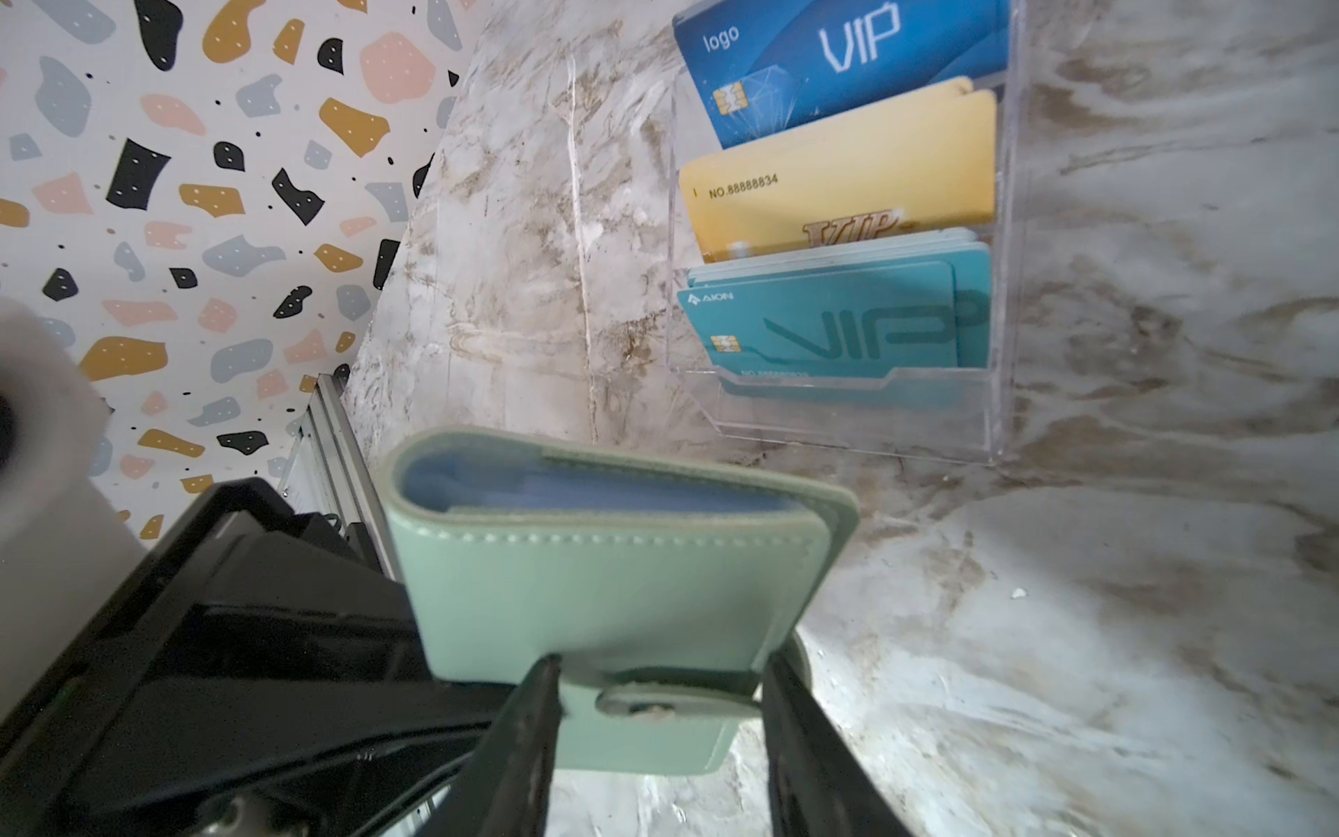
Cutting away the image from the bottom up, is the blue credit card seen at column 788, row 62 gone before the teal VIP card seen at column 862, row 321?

no

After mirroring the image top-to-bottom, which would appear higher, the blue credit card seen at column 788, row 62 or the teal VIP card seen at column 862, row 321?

the teal VIP card

